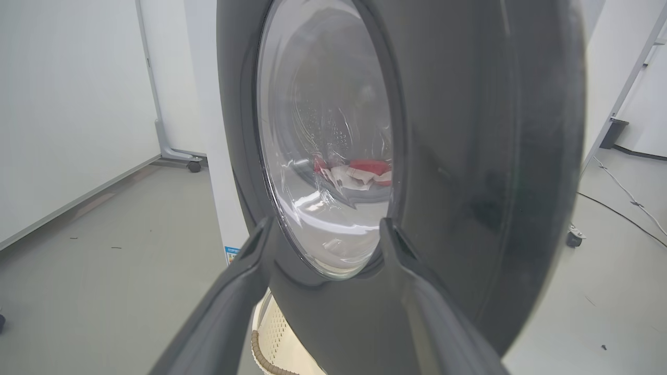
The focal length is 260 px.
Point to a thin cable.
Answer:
(627, 191)

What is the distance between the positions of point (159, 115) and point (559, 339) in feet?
5.238

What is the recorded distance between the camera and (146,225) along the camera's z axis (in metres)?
0.845

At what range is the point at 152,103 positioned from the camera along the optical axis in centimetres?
106.5

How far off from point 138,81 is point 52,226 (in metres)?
0.607

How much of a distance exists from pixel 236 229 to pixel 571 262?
3.576ft

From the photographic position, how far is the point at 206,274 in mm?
690

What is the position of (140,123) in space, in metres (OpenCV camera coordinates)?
(-0.799, -0.314, 1.025)

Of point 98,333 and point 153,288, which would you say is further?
point 153,288

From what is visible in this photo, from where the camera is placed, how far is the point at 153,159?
3.739 feet

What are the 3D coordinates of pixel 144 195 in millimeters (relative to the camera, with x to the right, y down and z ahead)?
(-760, -18, 1004)

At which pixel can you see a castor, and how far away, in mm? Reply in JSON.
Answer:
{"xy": [194, 165], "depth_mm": 1196}

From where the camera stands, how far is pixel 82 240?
0.749 metres

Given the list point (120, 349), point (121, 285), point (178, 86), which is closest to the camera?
point (120, 349)

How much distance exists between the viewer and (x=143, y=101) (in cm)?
101.8

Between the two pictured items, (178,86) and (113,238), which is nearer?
(113,238)

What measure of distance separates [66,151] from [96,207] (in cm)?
22.9

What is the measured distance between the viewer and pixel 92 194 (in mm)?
894

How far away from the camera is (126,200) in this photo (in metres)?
0.961
